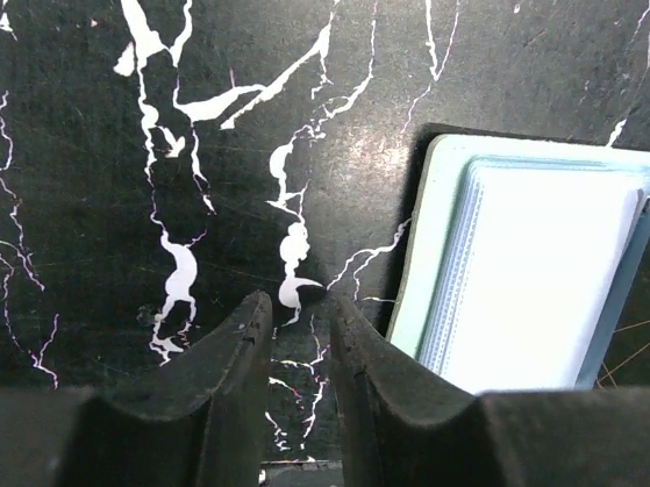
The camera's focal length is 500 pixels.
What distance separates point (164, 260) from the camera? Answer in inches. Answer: 5.6
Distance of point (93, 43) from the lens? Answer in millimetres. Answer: 115
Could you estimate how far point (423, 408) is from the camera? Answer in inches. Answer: 2.7
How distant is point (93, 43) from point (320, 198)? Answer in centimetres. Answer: 6.9
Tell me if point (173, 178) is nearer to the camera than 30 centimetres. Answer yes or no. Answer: Yes.
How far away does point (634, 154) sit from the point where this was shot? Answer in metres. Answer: 0.158
